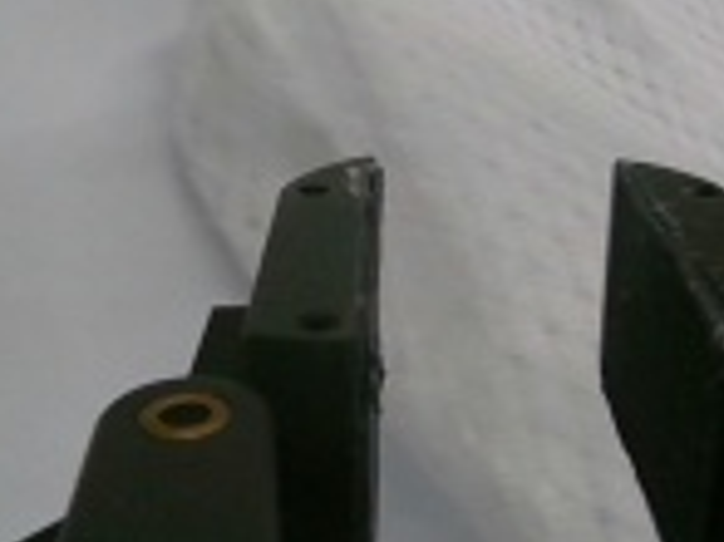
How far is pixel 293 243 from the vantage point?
9.5 centimetres

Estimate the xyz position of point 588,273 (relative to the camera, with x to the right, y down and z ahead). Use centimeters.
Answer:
(4.5, 0.0, 21.3)

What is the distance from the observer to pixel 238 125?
0.649 ft

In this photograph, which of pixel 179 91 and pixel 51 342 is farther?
pixel 179 91

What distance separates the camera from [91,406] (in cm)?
16.5

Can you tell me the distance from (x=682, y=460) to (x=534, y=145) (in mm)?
142

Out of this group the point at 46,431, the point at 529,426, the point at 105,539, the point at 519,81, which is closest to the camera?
the point at 105,539

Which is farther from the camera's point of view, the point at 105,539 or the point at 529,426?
the point at 529,426

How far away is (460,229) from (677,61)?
83mm

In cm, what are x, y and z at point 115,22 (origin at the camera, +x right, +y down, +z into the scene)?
(-4.6, -4.7, 20.0)

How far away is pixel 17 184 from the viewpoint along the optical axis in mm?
179

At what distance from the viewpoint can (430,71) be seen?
8.72 inches

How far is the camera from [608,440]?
0.645ft

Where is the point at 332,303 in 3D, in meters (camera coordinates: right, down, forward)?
(-0.002, 0.002, 0.085)

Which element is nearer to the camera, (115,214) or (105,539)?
(105,539)

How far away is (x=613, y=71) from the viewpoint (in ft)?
0.794

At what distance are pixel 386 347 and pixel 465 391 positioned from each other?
0.016 metres

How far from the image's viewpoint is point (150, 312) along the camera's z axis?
0.576 feet

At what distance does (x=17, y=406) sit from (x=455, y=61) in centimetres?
11.5

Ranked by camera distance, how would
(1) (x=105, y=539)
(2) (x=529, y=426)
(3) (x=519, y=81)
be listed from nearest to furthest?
(1) (x=105, y=539)
(2) (x=529, y=426)
(3) (x=519, y=81)

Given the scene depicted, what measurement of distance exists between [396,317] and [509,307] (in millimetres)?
24

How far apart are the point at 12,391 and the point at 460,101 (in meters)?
0.107

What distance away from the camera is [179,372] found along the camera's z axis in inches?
6.83
